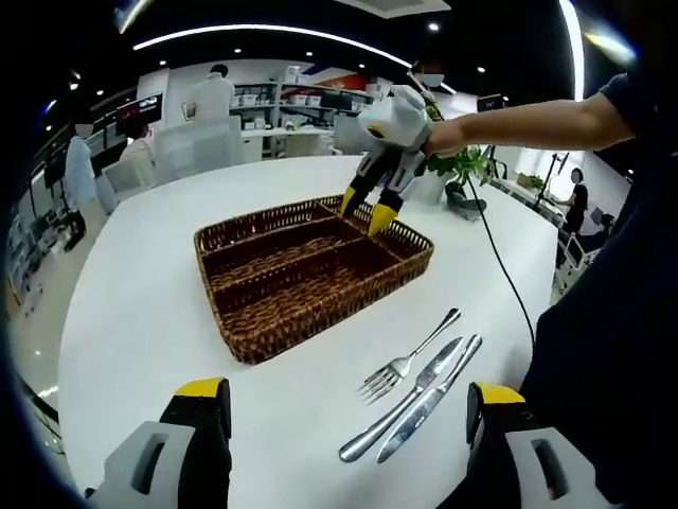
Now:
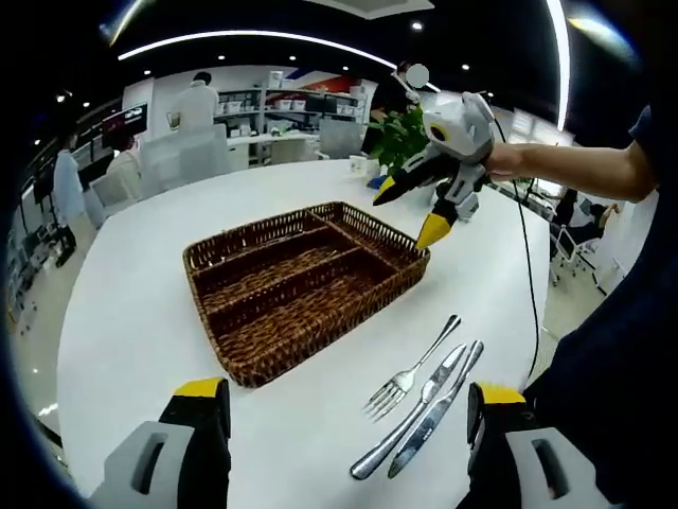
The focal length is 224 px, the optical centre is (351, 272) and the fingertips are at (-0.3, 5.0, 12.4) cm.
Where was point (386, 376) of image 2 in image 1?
[383, 361]
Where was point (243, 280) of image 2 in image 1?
[250, 263]
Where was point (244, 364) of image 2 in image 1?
[244, 337]
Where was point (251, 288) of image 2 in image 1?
[257, 270]
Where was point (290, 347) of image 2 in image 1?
[291, 325]
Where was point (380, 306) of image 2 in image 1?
[382, 295]
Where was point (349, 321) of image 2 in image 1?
[349, 306]
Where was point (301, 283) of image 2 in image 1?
[306, 269]
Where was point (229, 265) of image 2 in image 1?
[237, 248]
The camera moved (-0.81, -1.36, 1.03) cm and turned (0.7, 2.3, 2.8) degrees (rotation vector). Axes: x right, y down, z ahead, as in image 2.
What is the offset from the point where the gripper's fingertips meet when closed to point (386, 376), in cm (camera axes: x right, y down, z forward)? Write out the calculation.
Same point in image 1: (383, 361)
Lens distortion: too large to triangulate
Depth ≈ 23.6 cm
Right of the camera ≈ 4.1 cm
Down from the camera ≈ 11.8 cm
From the fingertips = (right, down, depth) - fingertips = (4.1, 11.8, 23.6) - (-0.3, 5.0, 12.4) = (4.4, 6.8, 11.2) cm
If I closed now, would that point be between the fingertips? no
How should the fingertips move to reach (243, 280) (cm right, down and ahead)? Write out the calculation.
Same point in image 1: (250, 263)
Lens distortion: small
Corrected for the turn = (250, 263) rotated by (-0.7, -2.3, -2.8) degrees = (239, 271)
Shift in y = 271 - 280 = -9 px, too small to triangulate
Depth ≈ 31.1 cm
Right of the camera ≈ -16.4 cm
Down from the camera ≈ 1.1 cm
From the fingertips = (right, down, depth) - fingertips = (-16.4, 1.1, 31.1) - (-0.3, 5.0, 12.4) = (-16.1, -3.9, 18.7) cm
If I closed now, would that point be between the fingertips? no
